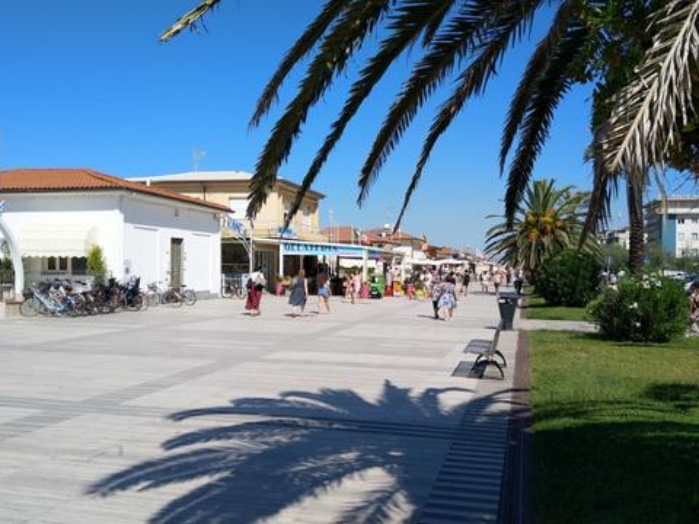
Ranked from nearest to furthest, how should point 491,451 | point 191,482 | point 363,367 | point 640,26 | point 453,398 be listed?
point 640,26 < point 191,482 < point 491,451 < point 453,398 < point 363,367

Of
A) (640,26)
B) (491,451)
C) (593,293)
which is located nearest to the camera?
(640,26)

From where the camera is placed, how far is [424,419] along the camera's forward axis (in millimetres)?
8363

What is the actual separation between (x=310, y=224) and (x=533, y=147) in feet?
152

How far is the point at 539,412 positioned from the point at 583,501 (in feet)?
11.0

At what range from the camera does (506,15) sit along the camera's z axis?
5.06 meters

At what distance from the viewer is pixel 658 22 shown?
278 centimetres

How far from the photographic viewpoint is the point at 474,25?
4895 mm

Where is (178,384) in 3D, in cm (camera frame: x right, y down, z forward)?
(-232, 167, 1050)

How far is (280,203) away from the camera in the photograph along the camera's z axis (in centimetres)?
4353

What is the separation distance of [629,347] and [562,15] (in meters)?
12.8

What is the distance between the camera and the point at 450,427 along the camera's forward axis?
8.02 m

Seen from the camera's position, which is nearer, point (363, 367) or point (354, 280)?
point (363, 367)

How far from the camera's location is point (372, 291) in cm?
3867

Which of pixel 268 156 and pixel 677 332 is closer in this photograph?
pixel 268 156

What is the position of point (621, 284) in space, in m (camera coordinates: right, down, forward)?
(6.21, 0.52, 17.52)

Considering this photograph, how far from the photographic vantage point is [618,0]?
12.7 feet

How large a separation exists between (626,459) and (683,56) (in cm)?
481

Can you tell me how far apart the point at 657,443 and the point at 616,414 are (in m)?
1.37

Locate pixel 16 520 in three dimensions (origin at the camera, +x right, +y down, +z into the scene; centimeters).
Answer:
(-214, 166, 499)

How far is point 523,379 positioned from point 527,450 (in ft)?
15.2

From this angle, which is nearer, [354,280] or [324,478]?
[324,478]

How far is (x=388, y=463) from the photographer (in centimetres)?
651
